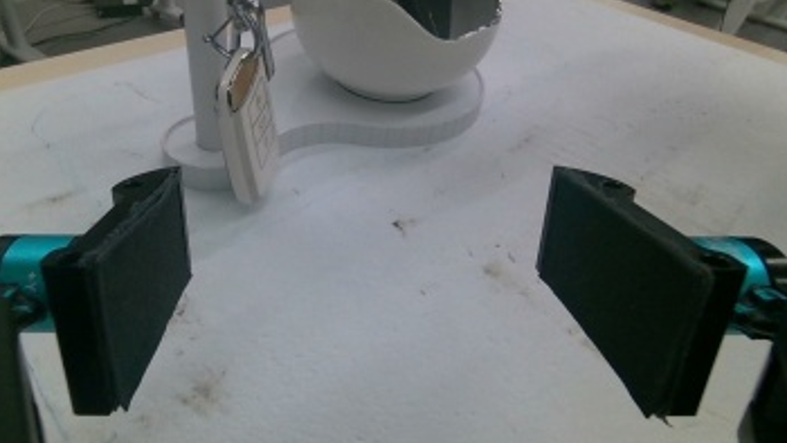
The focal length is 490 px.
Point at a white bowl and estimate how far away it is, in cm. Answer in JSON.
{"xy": [369, 46], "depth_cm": 27.7}
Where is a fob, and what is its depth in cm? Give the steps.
Pixel: (246, 118)
Edges: (234, 53), (259, 197)
Span in pixels = √((259 - 234)² + (197 - 53)²) = 146 px
Physical span ≈ 6.8 cm
Depth = focal length · physical span / span in pixels = 490 · 6.8 / 146 = 22.8 cm
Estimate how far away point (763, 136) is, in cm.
36.6
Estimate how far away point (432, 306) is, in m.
0.218
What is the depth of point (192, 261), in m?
0.226
